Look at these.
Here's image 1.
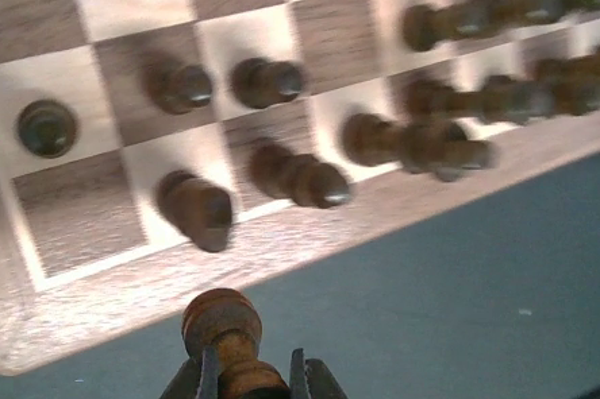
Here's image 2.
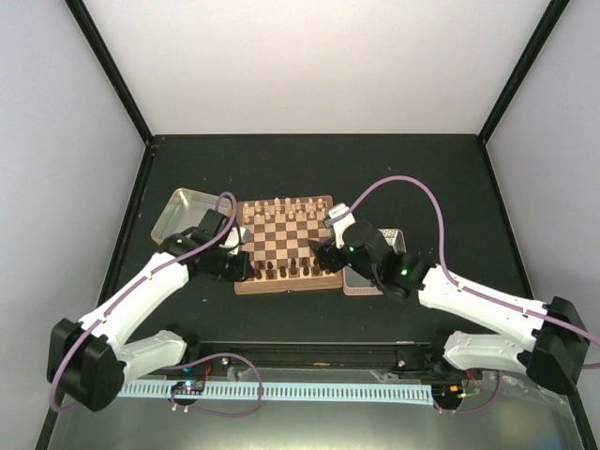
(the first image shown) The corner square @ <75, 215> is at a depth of 150 millimeters.
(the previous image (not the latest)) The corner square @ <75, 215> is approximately 29 millimeters in width.
